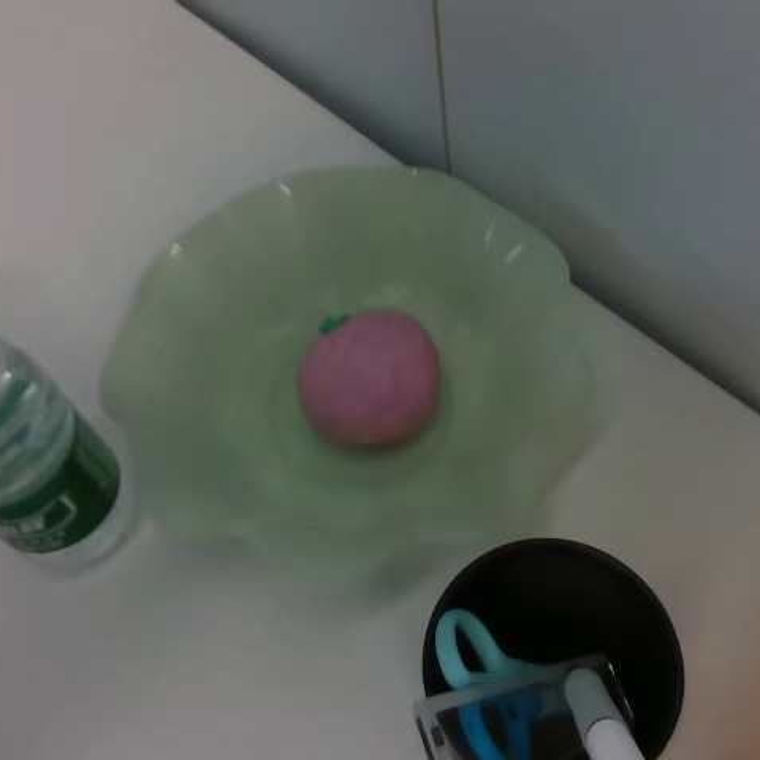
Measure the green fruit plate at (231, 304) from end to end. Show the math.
Physical span: about 21.4 cm
Edge pixels: (127, 438), (576, 304)
Apparent span = sqrt((576 - 127)^2 + (438 - 304)^2) = 469 px
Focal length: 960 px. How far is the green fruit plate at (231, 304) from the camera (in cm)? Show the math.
Depth = focal length * physical span / apparent span = 960 * 21.4 / 469 = 43.8 cm
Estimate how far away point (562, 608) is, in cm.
34.1
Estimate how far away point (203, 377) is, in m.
0.463
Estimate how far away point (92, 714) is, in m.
0.410
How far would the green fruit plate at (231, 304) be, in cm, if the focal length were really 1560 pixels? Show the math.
Depth = focal length * physical span / apparent span = 1560 * 21.4 / 469 = 71.2 cm
